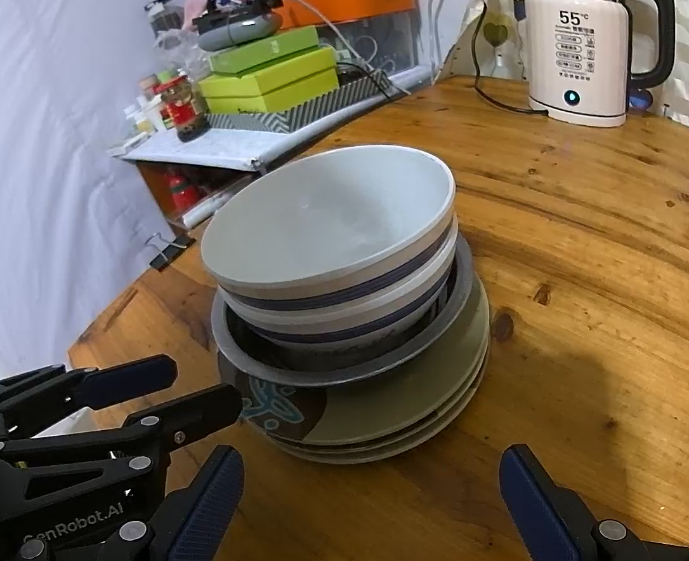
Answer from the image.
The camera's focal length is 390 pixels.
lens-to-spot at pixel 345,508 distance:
6.3in
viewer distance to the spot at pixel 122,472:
3.5in
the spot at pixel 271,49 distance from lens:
21.3in
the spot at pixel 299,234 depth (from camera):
7.8in
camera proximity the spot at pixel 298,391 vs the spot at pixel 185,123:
The spot at pixel 298,391
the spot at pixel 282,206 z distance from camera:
7.9in
